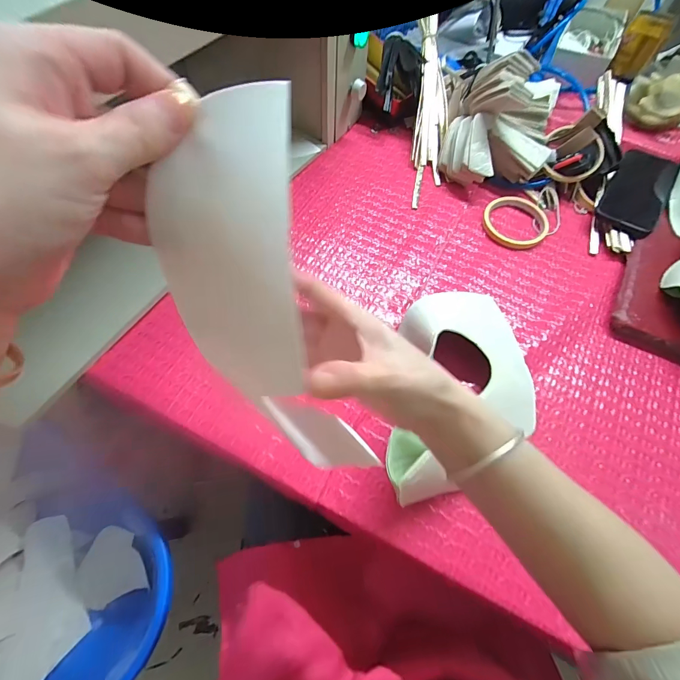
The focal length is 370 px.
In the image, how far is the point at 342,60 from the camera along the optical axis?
511 mm

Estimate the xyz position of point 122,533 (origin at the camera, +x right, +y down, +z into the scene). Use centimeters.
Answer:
(-33.1, 29.5, 55.6)

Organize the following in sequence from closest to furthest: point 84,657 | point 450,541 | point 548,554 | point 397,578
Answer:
point 548,554, point 450,541, point 397,578, point 84,657

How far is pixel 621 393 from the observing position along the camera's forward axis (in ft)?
1.36

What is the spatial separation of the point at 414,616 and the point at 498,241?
50.2 centimetres

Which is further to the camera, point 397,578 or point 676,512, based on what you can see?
point 397,578

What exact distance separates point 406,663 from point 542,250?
0.55m

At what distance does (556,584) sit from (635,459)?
23.9 centimetres

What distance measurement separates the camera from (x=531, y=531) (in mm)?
219

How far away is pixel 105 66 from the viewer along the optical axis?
0.12m

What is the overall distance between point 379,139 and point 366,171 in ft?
0.28

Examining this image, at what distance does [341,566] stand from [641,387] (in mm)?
418

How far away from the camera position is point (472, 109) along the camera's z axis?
0.54m

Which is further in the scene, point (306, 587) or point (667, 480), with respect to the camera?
point (306, 587)

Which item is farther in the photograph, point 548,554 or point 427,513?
point 427,513

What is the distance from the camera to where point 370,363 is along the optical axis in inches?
7.36

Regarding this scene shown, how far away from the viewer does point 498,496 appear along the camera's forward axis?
0.721 feet

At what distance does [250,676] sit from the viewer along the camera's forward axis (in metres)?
0.37

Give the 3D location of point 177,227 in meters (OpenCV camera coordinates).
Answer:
(-0.067, -0.046, 0.151)

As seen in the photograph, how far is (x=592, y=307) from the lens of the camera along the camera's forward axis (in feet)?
1.53

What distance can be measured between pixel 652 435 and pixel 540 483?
0.29 metres

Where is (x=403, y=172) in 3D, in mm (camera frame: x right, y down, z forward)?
(102, -267, 582)

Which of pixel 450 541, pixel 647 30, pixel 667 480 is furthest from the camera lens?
pixel 647 30
